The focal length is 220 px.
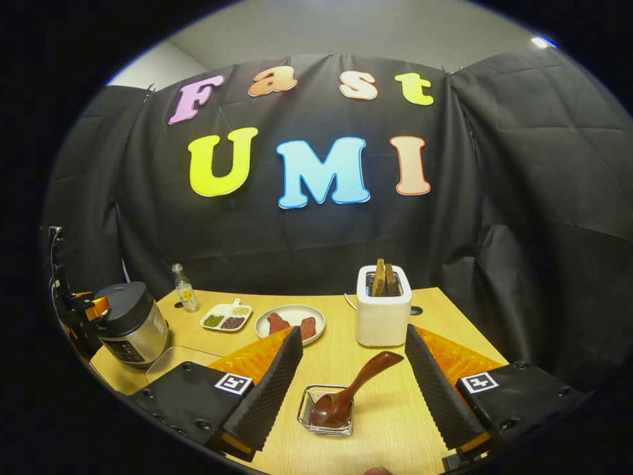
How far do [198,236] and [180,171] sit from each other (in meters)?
0.36

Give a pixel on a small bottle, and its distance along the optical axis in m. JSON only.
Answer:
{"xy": [183, 287], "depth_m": 0.622}

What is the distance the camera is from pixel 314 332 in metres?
0.52

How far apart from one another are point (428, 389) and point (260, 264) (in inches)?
35.21

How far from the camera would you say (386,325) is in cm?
40.9

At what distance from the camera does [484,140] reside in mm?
615

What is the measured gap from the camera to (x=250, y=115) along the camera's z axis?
0.78 meters

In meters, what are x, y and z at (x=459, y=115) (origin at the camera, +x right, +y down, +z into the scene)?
(0.648, -0.692, 0.686)

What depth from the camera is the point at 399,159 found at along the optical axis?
2.565 ft

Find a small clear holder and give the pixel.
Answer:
[318,429]

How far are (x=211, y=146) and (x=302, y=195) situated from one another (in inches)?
19.94

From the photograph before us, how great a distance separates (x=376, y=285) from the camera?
0.44 meters

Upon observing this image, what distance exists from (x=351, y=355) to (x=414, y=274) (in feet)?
1.85

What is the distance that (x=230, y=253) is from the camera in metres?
0.90

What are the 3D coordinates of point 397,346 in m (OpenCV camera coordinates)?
(0.186, 0.303, 0.424)

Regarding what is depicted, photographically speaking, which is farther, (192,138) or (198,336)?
(192,138)

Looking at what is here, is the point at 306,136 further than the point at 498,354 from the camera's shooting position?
Yes

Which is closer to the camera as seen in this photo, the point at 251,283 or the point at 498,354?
the point at 498,354

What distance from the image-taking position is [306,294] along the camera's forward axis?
926 mm
